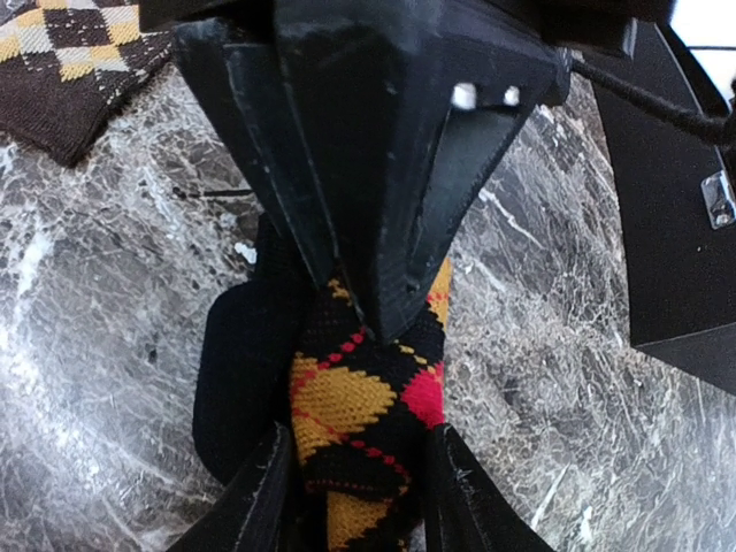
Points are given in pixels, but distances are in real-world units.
How much is the distance from the spot at pixel (304, 334) to the spot at pixel (351, 513)? No need to be exact. Tell me briefly.
43 mm
What's the camera depth reading for the spot at pixel (133, 537)? No need to be exact. Tell me briefly.
Somewhere near 76 mm.
The spot at pixel (631, 361) is how far from the camera? No need to be exact. Tell me briefly.
Estimated at 172 mm.
The spot at pixel (108, 222) is how far from the camera? No need to be exact. Tell me briefly.
98 mm from the camera.
